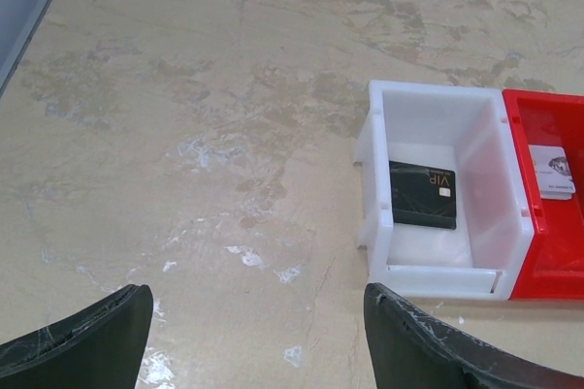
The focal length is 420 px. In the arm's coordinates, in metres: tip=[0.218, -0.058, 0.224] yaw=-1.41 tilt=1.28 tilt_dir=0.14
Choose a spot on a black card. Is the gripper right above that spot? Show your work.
Black card: at (424, 194)
Spot straight below the gripper: (253, 366)
Error right in the image: about 0.162 m
Error up in the image: about 0.158 m
Image right, in the arm's axes = (cos(yaw), sin(yaw)) = (cos(-1.41), sin(-1.41)) = (0.160, -0.987)
Image up, in the arm's axes = (-sin(yaw), cos(yaw)) = (0.987, 0.160)
Move = error right * image right + error up * image up = 0.162 * (0.160, -0.987) + 0.158 * (0.987, 0.160) = (0.182, -0.135) m
New position = tip + move = (0.218, -0.058) + (0.182, -0.135) = (0.400, -0.193) m
Distance to move = sqrt(0.182^2 + (-0.135)^2) = 0.227 m
Lined up (within 0.02 m)? 0.227 >= 0.02, so no
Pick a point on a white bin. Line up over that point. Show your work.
White bin: at (436, 126)
Spot straight below the gripper: (253, 366)
Error right in the image: about 0.171 m
Error up in the image: about 0.215 m
Image right, in the arm's axes = (cos(yaw), sin(yaw)) = (cos(-1.41), sin(-1.41)) = (0.160, -0.987)
Image up, in the arm's axes = (-sin(yaw), cos(yaw)) = (0.987, 0.160)
Move = error right * image right + error up * image up = 0.171 * (0.160, -0.987) + 0.215 * (0.987, 0.160) = (0.240, -0.134) m
New position = tip + move = (0.218, -0.058) + (0.240, -0.134) = (0.458, -0.192) m
Distance to move = sqrt(0.240^2 + (-0.134)^2) = 0.275 m
Already lined up (within 0.02 m)? 0.275 >= 0.02, so no
